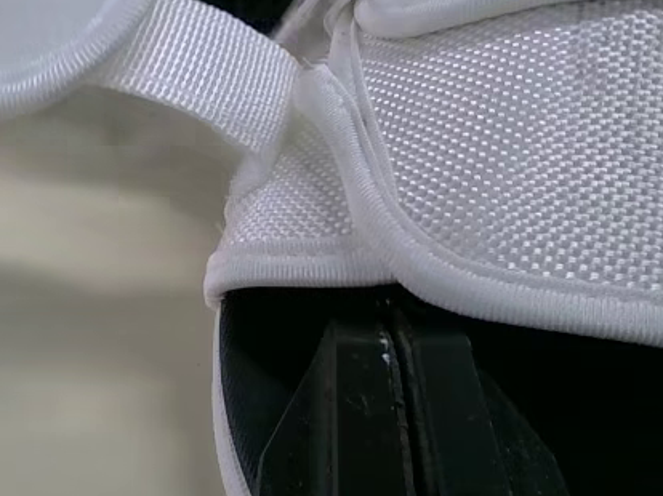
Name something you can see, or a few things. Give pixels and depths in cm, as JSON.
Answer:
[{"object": "broad strap", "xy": [566, 130], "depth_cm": 8.5}]

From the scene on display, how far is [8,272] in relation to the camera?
5.23 inches

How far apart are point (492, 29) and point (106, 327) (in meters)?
0.087

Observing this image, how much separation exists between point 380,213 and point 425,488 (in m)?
0.038

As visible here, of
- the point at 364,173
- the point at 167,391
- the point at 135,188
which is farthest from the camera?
the point at 135,188

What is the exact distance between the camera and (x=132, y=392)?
0.111 metres

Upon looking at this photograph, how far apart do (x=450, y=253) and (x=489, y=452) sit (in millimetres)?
27

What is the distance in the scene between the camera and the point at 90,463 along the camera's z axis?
0.103m

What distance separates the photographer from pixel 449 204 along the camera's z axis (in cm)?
8.2

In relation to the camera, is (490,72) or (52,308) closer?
(490,72)

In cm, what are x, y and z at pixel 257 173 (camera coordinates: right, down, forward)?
(-1.2, -1.2, 10.2)

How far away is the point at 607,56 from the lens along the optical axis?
0.289 feet

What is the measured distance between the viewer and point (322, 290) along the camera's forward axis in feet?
0.316

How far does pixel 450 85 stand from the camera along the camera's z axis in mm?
93

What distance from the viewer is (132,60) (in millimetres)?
92

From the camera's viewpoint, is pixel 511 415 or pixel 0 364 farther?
pixel 0 364

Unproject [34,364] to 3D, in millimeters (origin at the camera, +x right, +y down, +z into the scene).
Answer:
(-56, 22, 117)
